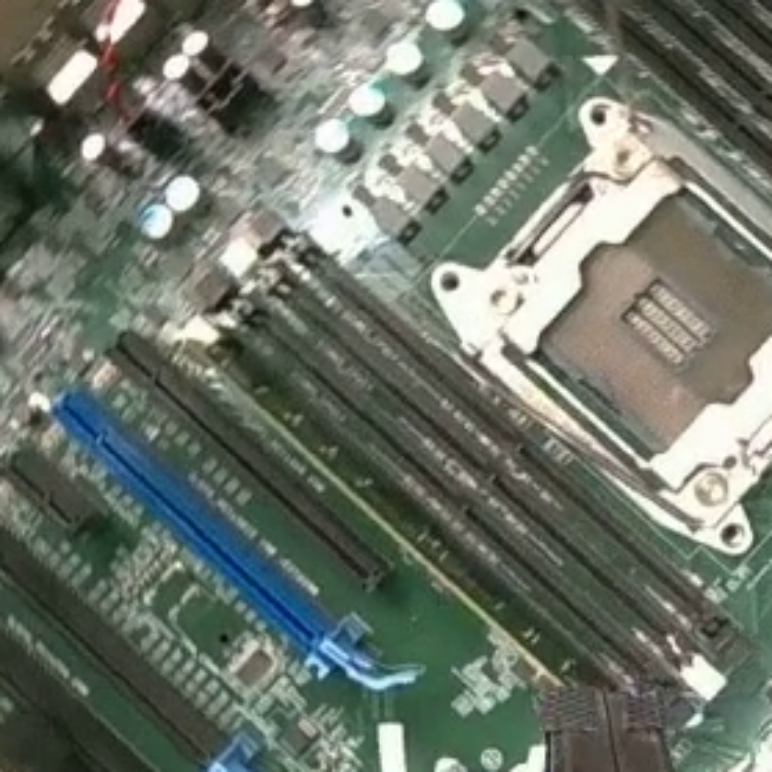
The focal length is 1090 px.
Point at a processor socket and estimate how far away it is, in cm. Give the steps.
Pixel: (654, 316)
Opposite edges: (567, 439), (767, 209)
Size in pixels = √((767 - 567)² + (439 - 209)²) = 305 px
True size ≈ 7.6 cm
Distance = focal length · true size / size in pixels = 1090 · 7.6 / 305 = 27.2 cm
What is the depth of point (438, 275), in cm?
27.7
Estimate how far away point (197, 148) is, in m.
0.28
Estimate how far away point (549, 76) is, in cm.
27.3
